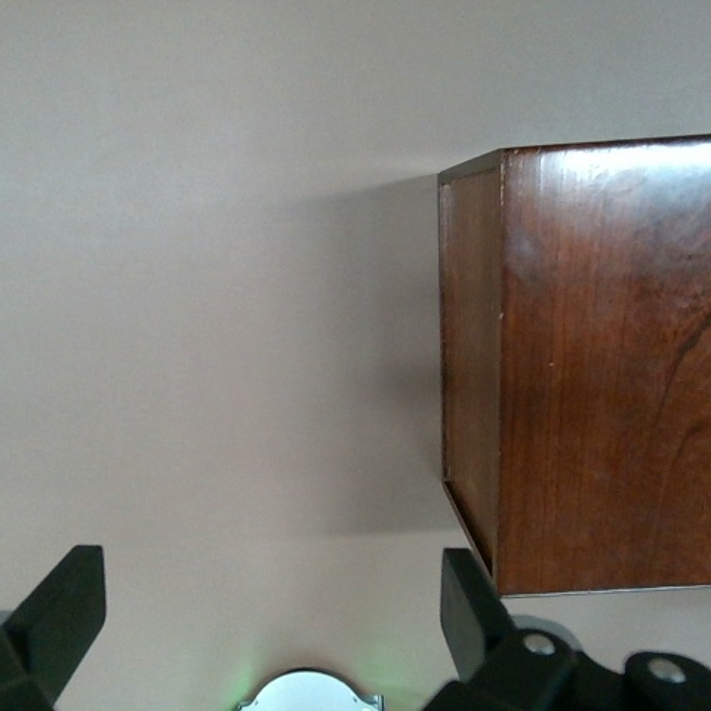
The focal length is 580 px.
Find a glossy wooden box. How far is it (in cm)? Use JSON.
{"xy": [608, 267], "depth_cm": 39.8}
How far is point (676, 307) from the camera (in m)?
0.404
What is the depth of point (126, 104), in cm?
58.0
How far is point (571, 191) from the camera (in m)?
0.388
